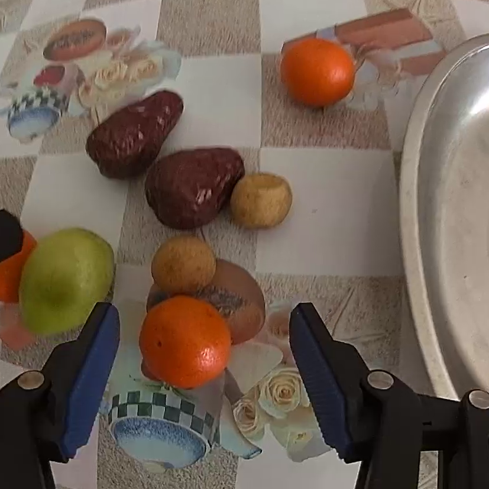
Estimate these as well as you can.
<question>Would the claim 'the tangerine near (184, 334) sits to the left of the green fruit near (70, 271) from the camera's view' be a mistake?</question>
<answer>yes</answer>
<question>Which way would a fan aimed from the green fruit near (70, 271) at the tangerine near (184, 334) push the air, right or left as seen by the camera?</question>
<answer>right</answer>
